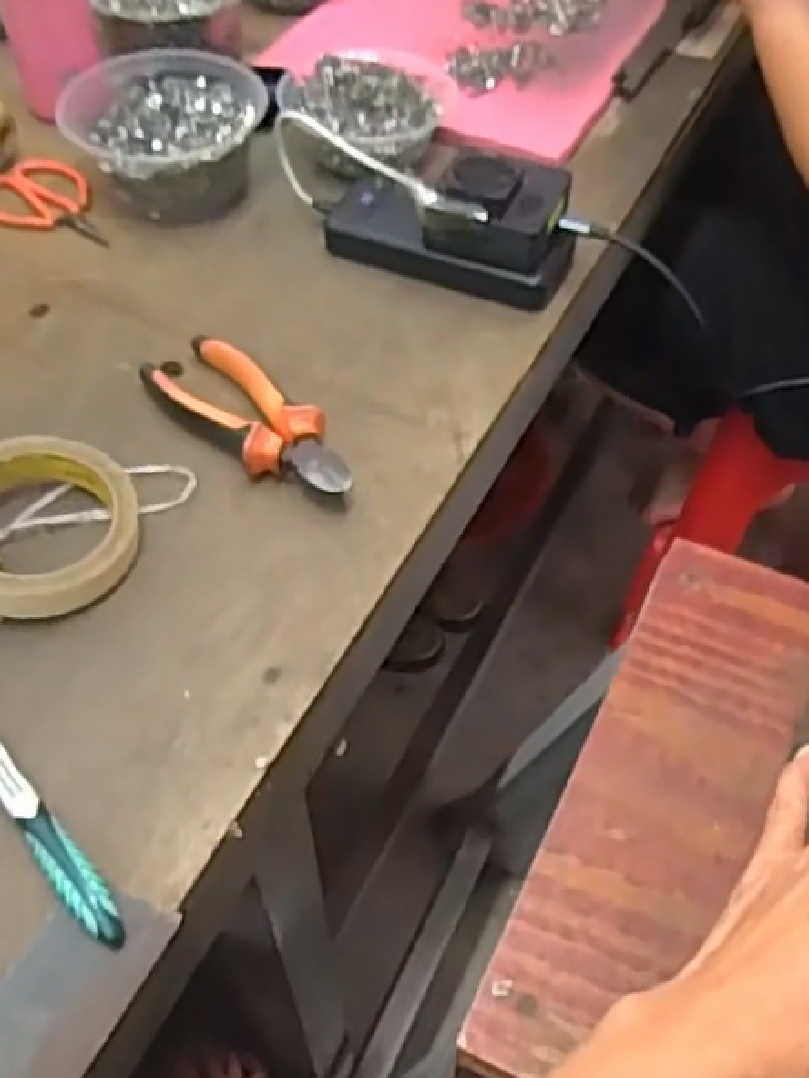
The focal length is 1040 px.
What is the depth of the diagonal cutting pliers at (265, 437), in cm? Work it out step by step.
Opposite edges: (166, 363), (344, 496)
Physical size parallel to the image plane: about 12.5 cm
Size in pixels = sqrt((344 - 166)^2 + (496 - 363)^2) = 222 px
Depth = focal length * physical size / size in pixels = 1040 * 12.5 / 222 = 58.6 cm
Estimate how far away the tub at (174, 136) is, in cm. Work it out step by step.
Opposite edges: (55, 108), (268, 108)
Physical size parallel to the image plane: about 14.7 cm
Size in pixels = 268 - 55 = 213 px
Depth = focal length * physical size / size in pixels = 1040 * 14.7 / 213 = 71.8 cm
